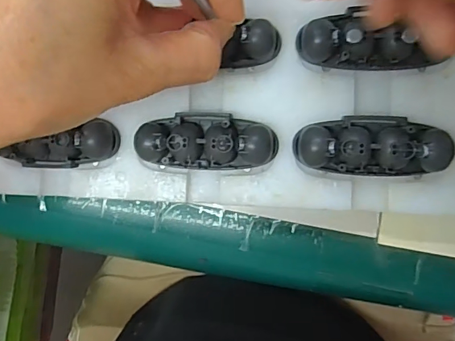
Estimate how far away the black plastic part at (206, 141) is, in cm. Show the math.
Opposite edges: (133, 141), (278, 141)
Physical size: about 6.4 cm
Apparent size = 278 - 133 = 145 px
Focal length: about 460 px
Distance = focal length * physical size / apparent size = 460 * 6.4 / 145 = 20.3 cm
